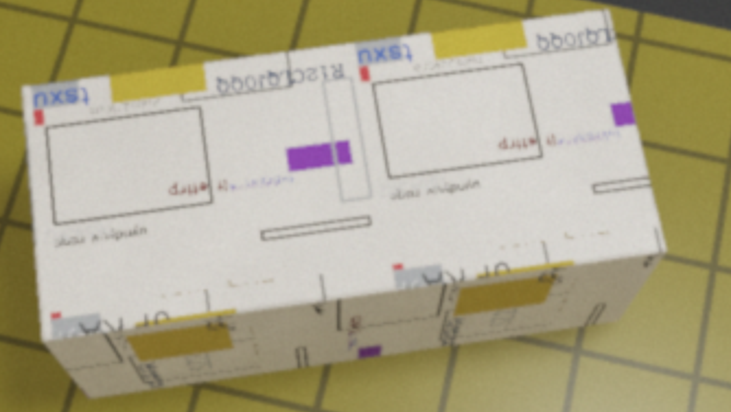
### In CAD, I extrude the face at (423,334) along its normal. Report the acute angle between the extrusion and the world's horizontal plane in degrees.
0°

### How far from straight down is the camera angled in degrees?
22°

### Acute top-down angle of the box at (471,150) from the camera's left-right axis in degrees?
9°

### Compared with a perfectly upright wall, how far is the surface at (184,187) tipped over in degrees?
90°

